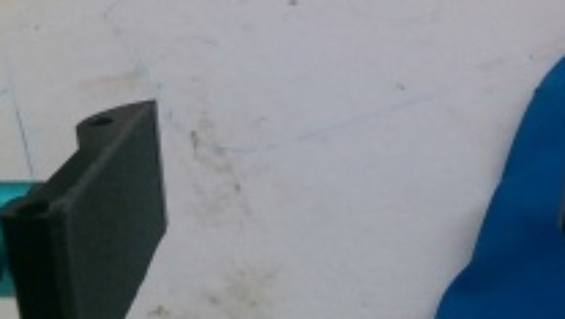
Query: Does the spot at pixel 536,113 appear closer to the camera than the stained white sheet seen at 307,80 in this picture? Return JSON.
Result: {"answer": true}
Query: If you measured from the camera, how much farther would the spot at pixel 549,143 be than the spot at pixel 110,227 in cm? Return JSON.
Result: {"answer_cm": 11.9}
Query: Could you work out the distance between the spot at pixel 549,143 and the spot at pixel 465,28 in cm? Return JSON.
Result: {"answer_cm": 9.9}
